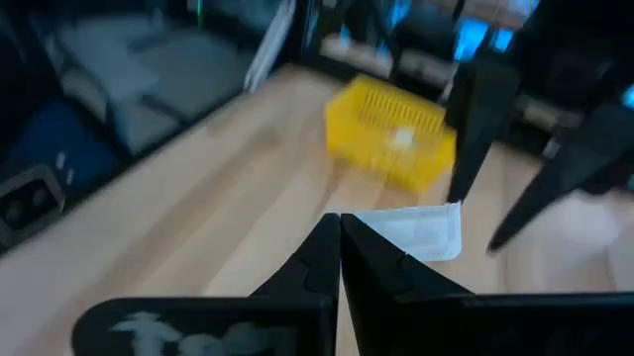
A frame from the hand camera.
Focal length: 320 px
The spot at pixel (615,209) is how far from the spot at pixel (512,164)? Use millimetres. Around 135 millimetres.
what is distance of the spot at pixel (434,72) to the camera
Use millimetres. 192 millimetres.
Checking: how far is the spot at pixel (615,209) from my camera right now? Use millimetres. It's roughly 424 millimetres from the lens.
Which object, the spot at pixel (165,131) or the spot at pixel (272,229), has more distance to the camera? Farther: the spot at pixel (165,131)
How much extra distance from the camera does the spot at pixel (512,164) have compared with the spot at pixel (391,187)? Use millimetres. Estimated 84 millimetres.
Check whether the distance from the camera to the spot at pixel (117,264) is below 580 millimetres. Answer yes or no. yes
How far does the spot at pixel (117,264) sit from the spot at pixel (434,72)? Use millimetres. 267 millimetres
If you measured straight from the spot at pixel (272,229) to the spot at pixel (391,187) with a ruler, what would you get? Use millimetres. Best guess: 152 millimetres.
